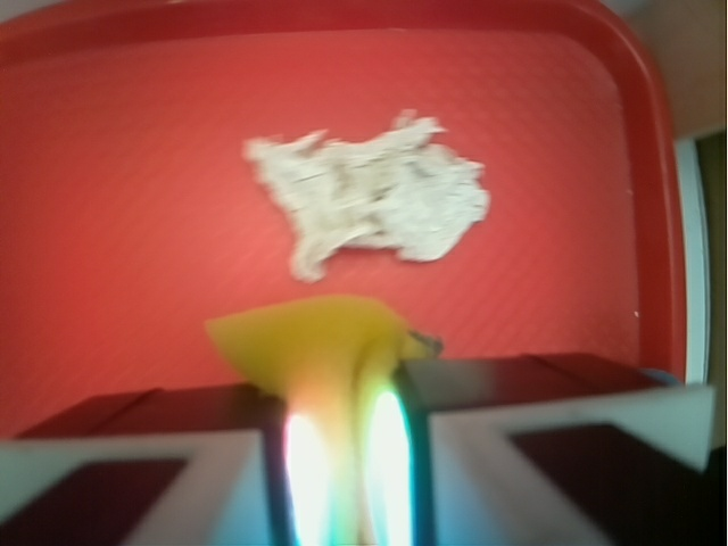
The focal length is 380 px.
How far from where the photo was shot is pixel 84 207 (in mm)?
161

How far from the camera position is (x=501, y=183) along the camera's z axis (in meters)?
0.176

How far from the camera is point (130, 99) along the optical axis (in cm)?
16.0

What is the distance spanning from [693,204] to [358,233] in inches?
8.05

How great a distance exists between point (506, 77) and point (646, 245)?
0.110 metres

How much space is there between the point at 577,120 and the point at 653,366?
0.133 metres

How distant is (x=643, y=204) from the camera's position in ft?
0.592

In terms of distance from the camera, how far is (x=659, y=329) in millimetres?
179

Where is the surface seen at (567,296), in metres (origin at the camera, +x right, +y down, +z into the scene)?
(0.109, 0.009, 0.182)

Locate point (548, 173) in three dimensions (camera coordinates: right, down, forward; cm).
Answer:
(9.9, -5.1, 17.9)

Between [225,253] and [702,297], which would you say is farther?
[702,297]

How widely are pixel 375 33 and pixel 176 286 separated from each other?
0.147m

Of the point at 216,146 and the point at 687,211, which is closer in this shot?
the point at 216,146

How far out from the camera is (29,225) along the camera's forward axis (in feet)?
0.521

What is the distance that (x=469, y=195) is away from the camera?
0.530 feet

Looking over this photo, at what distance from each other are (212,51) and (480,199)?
0.137m

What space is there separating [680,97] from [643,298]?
0.334 feet

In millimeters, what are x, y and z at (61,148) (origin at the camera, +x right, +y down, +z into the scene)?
(-127, -58, 158)

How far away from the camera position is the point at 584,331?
18.3 cm

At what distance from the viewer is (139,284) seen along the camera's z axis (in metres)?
0.164
